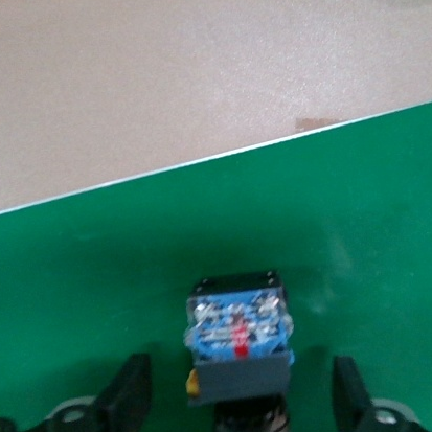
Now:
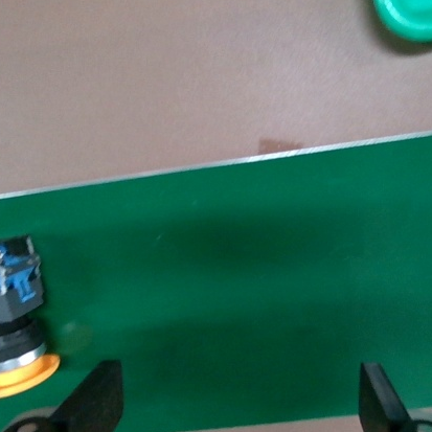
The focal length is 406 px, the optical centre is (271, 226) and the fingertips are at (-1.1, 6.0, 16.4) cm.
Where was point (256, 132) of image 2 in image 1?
[291, 111]
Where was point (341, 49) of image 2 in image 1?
out of view
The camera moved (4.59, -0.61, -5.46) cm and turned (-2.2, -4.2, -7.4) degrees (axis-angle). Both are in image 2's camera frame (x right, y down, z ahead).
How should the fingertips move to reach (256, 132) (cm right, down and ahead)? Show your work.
In image 1: (291, 111)
Lens distortion: small
Without the rotation = (291, 111) rotated by (2.2, 4.2, 7.4) degrees = (337, 99)
Parallax in x = 337 - 256 = 81 px
Pixels from centre = 337 - 271 = 66 px
Depth = (focal length * move right - pixels from centre * move ahead) / parallax = (406 * 4.59 - 66 * (-5.46)) / 81 = (1863.54 - (-360.36)) / 81 = 2223.9 / 81 = 27.5 cm
Right of the camera = (x - centre x) * depth / focal length = (256 - 271) * 27.5 / 406 = -1.0 cm
Down from the camera = (y - centre y) * depth / focal length = (132 - 226) * 27.5 / 406 = -6.4 cm
From the fingertips = (right, down, depth) - fingertips = (-1.0, -6.4, 27.5) - (-1.1, 6.0, 16.4) = (0.1, -12.4, 11.1) cm
Between the fingers? no
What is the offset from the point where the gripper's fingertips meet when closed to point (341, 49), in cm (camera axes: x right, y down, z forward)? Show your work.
In image 1: out of view, so can't triangulate
Depth by eye: about 25.9 cm
Right of the camera = (x - centre x) * depth / focal length = (341 - 271) * 25.9 / 406 = 4.5 cm
Down from the camera = (y - centre y) * depth / focal length = (49 - 226) * 25.9 / 406 = -11.3 cm
From the fingertips = (right, down, depth) - fingertips = (4.5, -11.3, 25.9) - (-1.1, 6.0, 16.4) = (5.6, -17.3, 9.5) cm
Between the fingers? no
